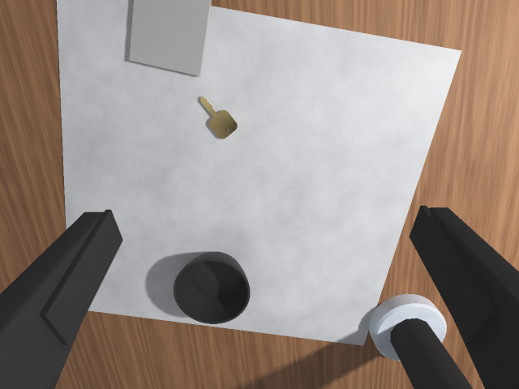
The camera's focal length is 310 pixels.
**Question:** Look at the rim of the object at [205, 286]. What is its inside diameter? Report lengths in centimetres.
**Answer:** 8.1

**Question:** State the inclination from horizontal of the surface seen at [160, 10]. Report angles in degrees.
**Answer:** 0

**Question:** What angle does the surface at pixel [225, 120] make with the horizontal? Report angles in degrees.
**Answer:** 0

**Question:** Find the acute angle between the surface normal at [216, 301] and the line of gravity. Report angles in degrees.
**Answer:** 68

